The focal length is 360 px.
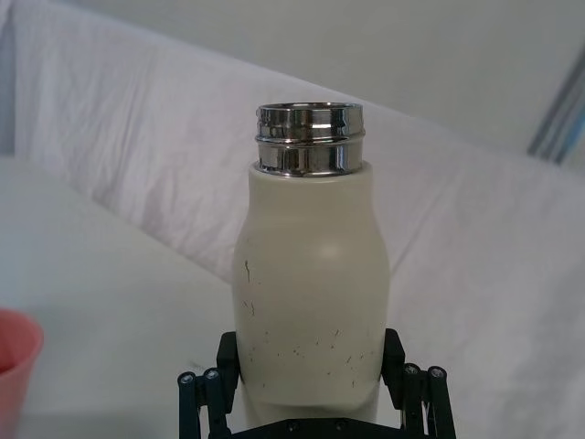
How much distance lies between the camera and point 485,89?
24.48 inches

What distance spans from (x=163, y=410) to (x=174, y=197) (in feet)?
1.338

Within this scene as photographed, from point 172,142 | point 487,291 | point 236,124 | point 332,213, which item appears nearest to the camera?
point 332,213

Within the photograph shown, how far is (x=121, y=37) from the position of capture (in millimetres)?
647

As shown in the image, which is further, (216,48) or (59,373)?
(216,48)

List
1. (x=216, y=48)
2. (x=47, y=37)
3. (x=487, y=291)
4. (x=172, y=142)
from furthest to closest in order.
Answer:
(x=216, y=48) > (x=47, y=37) > (x=172, y=142) > (x=487, y=291)

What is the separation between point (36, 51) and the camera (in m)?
0.738

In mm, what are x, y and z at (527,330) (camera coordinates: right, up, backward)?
(280, -127, -431)

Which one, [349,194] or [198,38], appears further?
[198,38]

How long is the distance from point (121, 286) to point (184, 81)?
357 mm

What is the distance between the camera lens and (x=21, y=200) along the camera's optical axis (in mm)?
551

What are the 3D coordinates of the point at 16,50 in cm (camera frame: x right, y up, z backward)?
(-59.3, 37.2, -76.1)

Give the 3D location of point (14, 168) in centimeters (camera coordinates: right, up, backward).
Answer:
(-51.4, 10.3, -65.2)

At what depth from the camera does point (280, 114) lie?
11.7 centimetres

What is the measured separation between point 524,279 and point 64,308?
20.27 inches

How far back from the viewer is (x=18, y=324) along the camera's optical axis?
23.0cm

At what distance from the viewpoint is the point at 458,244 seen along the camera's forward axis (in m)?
0.449

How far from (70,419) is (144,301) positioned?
0.562ft

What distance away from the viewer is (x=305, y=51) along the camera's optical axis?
0.756 meters

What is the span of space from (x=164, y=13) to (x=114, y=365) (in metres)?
0.901

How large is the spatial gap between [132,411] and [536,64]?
28.84 inches

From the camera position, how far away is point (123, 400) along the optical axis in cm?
29.6

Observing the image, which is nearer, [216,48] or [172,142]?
[172,142]
